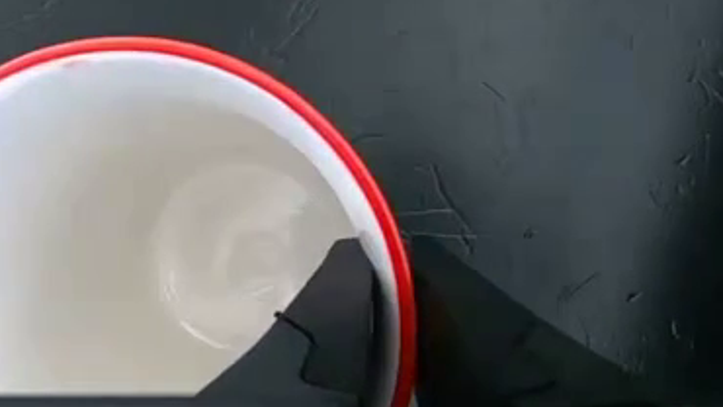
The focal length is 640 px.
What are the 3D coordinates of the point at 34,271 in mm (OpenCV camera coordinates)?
(-62, 13, 116)

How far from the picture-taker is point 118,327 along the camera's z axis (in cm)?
12.9

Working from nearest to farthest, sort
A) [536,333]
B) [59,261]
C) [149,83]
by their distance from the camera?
[536,333] < [149,83] < [59,261]

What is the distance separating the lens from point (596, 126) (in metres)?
0.19

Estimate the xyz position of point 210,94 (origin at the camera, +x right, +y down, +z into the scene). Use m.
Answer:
(-0.025, -0.018, 0.101)

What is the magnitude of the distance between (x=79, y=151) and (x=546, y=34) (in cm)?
13.8

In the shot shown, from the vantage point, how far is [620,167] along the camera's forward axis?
189 mm

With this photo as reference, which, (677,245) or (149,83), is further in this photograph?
(677,245)

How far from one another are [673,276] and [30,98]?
0.571 feet

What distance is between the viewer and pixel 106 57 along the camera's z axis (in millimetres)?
91

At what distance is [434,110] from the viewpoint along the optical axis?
19.0cm

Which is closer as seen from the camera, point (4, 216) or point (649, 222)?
point (4, 216)

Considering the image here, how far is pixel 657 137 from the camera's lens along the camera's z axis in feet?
0.62

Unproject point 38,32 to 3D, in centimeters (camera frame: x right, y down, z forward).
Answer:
(-10.4, -5.5, 19.2)

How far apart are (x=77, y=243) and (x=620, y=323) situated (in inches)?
5.89

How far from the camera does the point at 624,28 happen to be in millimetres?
188

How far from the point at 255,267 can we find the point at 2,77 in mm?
65

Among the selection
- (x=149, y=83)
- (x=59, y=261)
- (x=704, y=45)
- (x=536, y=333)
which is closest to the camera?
(x=536, y=333)

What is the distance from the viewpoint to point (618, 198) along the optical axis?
0.19 m

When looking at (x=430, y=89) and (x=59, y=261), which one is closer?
(x=59, y=261)

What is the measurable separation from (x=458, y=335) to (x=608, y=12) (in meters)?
0.15

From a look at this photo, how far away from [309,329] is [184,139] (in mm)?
63

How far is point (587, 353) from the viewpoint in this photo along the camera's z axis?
0.07 metres
